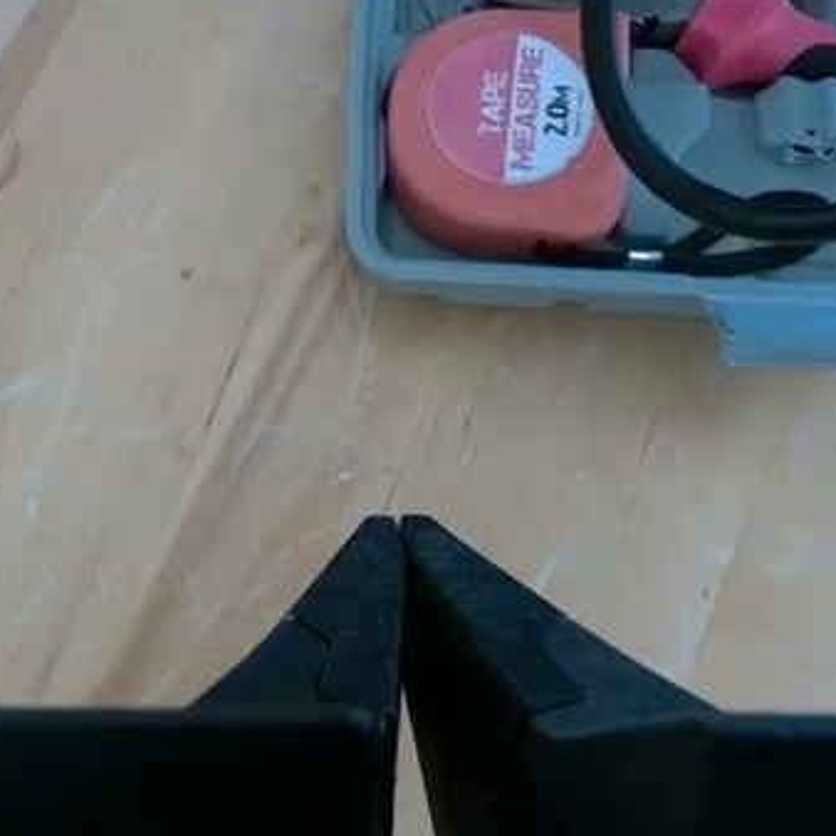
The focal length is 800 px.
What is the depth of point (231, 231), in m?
0.218
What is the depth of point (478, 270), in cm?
19.5
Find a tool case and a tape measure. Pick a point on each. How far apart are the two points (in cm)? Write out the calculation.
Tool case: at (829, 139), depth ≈ 20.5 cm
Tape measure: at (505, 169), depth ≈ 19.7 cm
Gap across the image ≈ 8.7 cm
Depth gap = 20.5 − 19.7 = 0.8 cm
Straight-line distance = √(gap across the image² + depth gap²) = √(8.7² + 0.8²) = 8.7 cm
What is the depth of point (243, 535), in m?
0.202
